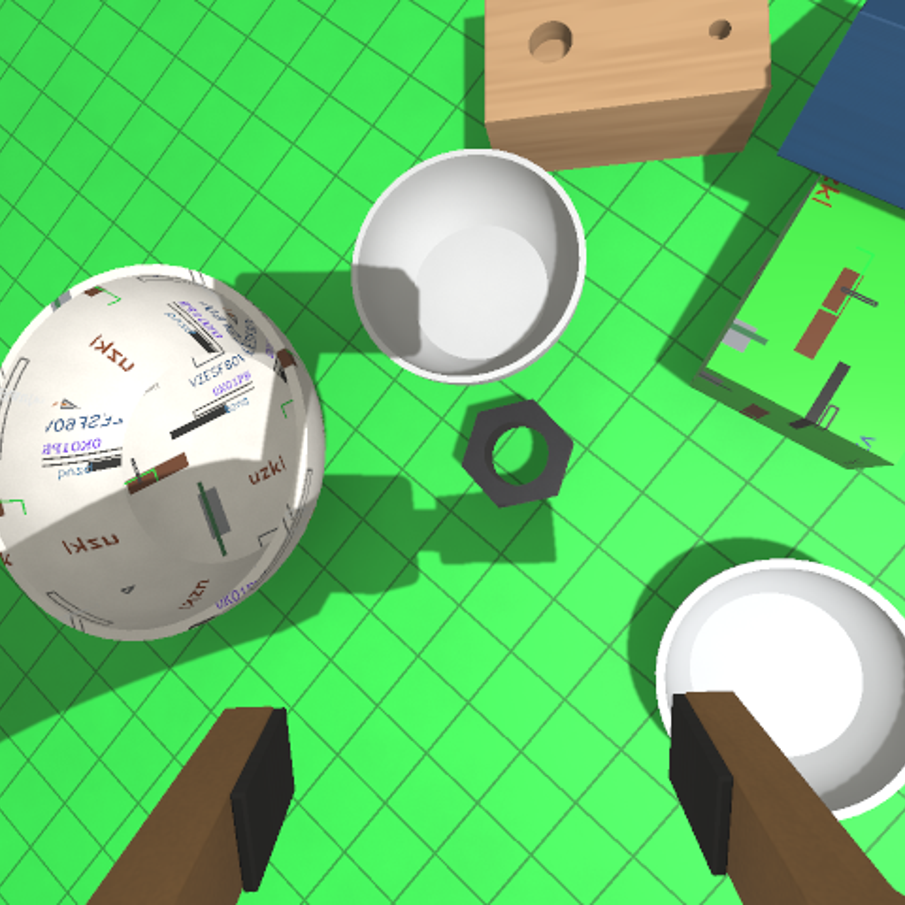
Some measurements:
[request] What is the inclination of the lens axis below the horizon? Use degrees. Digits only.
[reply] 76
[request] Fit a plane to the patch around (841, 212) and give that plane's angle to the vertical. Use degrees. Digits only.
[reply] 90
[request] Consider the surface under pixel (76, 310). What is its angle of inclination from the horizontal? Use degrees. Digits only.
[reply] 83
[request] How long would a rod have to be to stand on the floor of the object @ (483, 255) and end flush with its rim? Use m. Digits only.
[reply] 0.031
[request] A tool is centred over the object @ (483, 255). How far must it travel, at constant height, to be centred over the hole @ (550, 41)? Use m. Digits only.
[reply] 0.087
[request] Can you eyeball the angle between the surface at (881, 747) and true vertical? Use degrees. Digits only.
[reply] 35
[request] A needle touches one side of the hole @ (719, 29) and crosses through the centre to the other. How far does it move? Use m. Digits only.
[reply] 0.007
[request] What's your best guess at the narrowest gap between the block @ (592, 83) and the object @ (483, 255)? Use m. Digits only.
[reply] 0.008
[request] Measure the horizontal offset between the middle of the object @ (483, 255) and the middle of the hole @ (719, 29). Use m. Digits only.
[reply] 0.119
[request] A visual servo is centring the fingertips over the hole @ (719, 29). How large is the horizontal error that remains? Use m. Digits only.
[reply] 0.217
